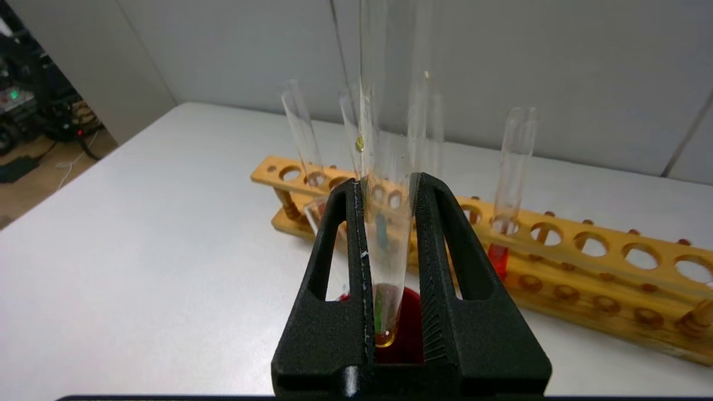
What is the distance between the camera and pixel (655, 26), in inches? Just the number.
12.5
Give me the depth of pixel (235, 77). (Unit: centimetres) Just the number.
62.0
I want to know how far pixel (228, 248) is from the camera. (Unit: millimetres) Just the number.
425
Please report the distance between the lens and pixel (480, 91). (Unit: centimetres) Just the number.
43.6
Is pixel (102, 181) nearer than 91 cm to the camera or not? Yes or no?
yes
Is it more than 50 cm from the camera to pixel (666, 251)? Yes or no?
no
